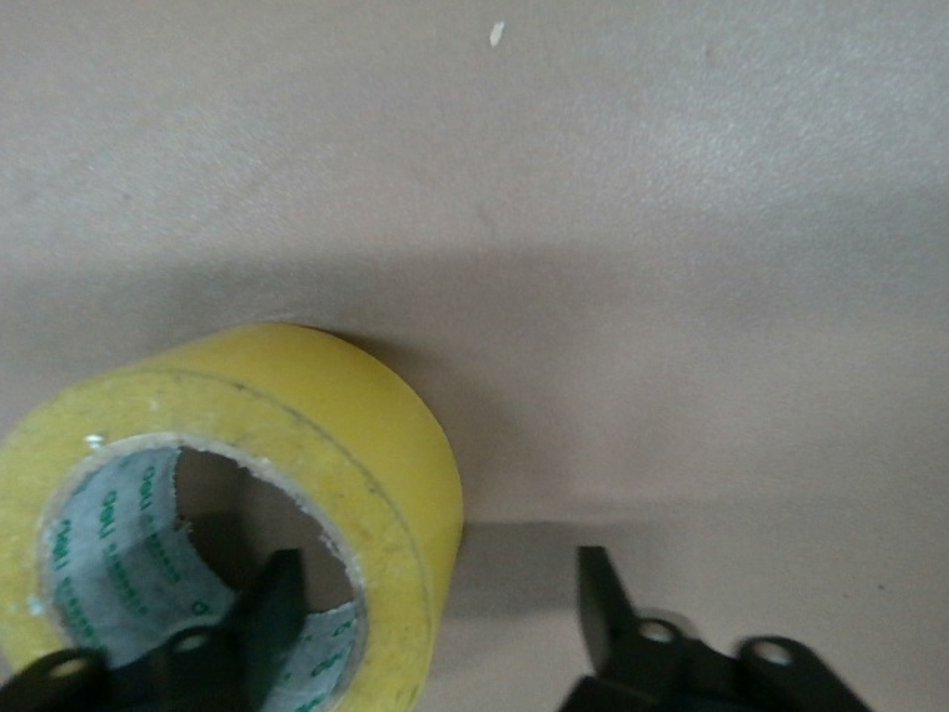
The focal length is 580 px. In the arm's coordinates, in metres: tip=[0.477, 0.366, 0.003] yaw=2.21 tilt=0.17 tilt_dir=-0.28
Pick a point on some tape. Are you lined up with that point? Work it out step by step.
Tape: at (156, 481)
Spot straight below the gripper: (440, 567)
Offset right in the picture ≈ -0.084 m
Offset up in the picture ≈ 0.023 m
Picture right, in the arm's axes = (cos(yaw), sin(yaw)) = (cos(2.21), sin(2.21)) = (-0.597, 0.803)
Picture up, in the arm's axes = (-sin(yaw), cos(yaw)) = (-0.803, -0.597)
Move = offset right × picture right + offset up × picture up = -0.084 × (-0.597, 0.803) + 0.023 × (-0.803, -0.597) = (0.032, -0.081) m
Goal = tip + move = (0.477, 0.366) + (0.032, -0.081) = (0.509, 0.285) m
Length of the move = √(0.032² + (-0.081)²) = 0.087 m
Lined up (within 0.02 m)? 0.087 ≥ 0.02, so no
